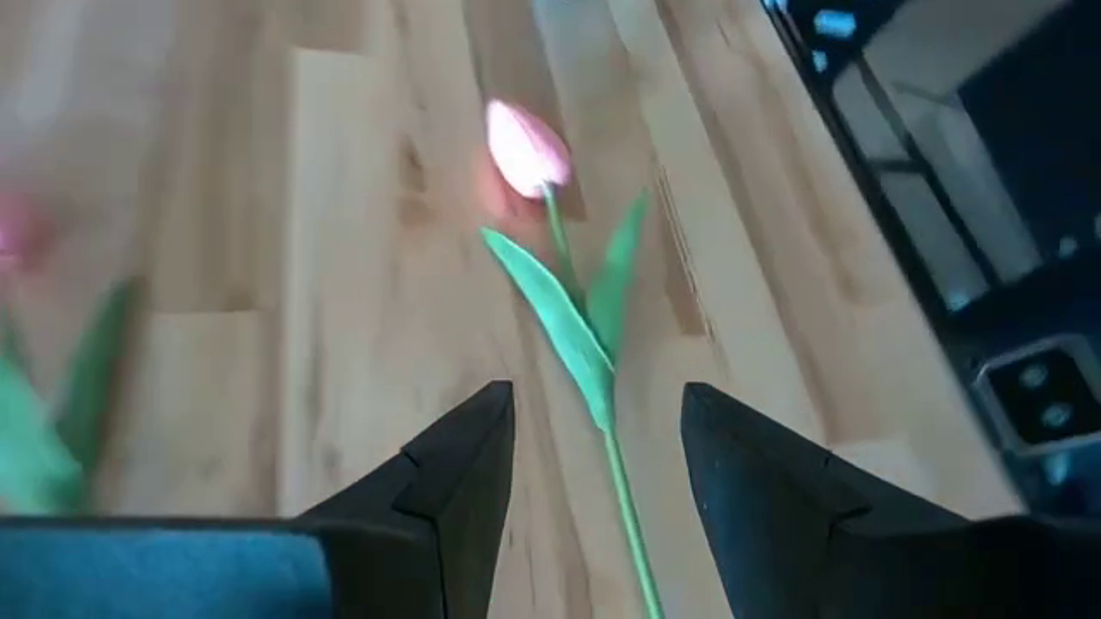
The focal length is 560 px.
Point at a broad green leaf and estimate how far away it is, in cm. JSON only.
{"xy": [86, 396], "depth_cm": 17.7}
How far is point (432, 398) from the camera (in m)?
0.21
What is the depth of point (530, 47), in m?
0.32
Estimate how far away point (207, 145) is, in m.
0.23
